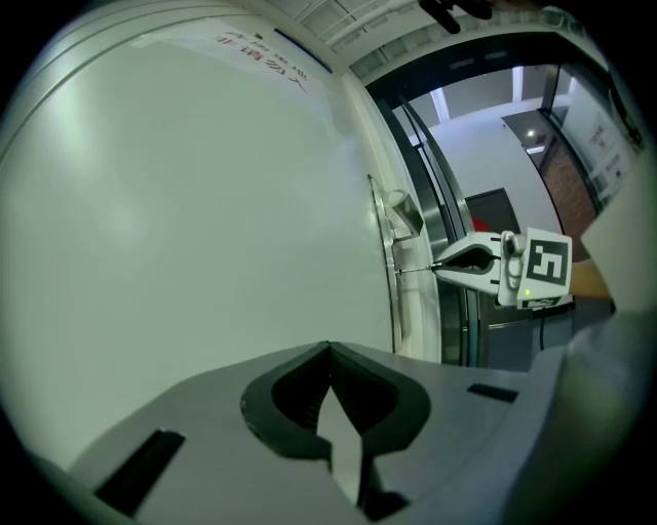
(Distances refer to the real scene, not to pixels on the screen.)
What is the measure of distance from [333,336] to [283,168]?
161 mm

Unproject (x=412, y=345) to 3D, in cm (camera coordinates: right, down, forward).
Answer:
(17.2, 16.8, 26.9)

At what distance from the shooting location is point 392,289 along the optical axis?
0.238m

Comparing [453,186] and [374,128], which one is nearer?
[374,128]

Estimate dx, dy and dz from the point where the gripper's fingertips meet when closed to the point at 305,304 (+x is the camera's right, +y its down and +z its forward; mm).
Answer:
(-25, -21, 7)

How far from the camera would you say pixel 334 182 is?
185mm

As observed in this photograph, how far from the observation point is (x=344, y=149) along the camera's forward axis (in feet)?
0.763

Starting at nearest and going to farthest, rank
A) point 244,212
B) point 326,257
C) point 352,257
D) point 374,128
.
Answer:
point 244,212 → point 326,257 → point 352,257 → point 374,128

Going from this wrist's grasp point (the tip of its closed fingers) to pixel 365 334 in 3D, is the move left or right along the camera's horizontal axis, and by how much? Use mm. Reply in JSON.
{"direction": "right", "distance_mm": 38}

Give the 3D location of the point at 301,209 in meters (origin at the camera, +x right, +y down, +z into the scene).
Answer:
(-0.023, -0.048, 0.134)

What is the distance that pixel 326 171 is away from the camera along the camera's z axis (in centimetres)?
17.9

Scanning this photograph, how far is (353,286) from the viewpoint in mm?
171

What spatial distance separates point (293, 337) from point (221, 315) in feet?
0.166

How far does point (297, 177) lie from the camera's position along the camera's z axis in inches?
5.42

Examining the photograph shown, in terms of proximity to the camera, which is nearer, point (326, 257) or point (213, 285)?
point (213, 285)

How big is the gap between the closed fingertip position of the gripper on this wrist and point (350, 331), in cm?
4.9

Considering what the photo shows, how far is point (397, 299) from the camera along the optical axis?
0.237 metres

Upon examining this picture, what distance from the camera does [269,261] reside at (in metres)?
0.101

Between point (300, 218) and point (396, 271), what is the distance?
194mm

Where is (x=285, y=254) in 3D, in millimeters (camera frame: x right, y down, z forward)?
(-31, -6, 113)

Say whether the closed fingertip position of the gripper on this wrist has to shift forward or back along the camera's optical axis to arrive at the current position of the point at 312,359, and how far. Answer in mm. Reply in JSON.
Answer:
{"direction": "back", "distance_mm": 26}

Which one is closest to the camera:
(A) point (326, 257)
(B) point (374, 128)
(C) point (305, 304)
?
(C) point (305, 304)

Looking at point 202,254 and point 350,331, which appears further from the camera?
point 350,331

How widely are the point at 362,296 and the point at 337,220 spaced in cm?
9.5

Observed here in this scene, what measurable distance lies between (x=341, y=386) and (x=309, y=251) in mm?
104

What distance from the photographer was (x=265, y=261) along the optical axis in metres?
0.099

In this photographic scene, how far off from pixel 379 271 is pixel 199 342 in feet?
0.727
